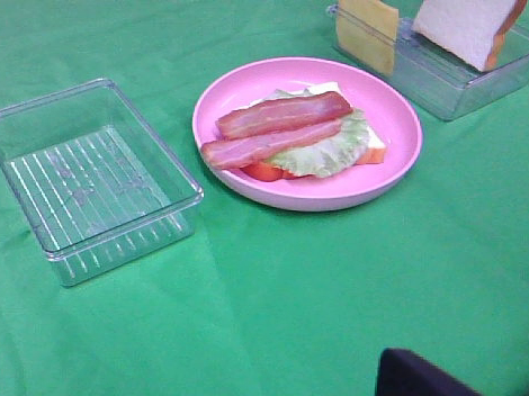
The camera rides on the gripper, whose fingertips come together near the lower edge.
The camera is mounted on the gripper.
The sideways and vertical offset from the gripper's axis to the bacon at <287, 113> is 0.105 m right and 0.003 m up.
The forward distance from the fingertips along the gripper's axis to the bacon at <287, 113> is 0.433 m.
